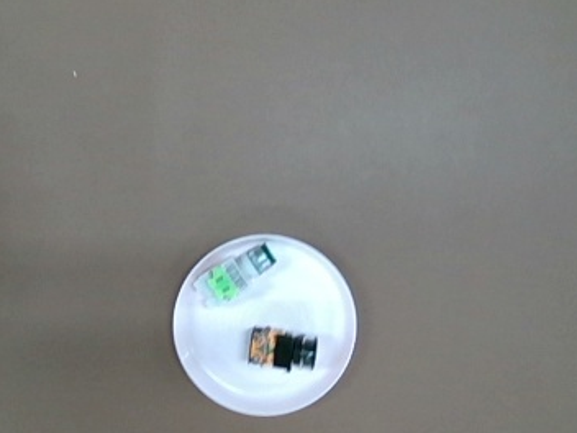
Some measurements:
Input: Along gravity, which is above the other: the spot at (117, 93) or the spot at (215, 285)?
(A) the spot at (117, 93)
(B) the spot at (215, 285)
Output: (B)
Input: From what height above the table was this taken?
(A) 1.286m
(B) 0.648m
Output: (B)
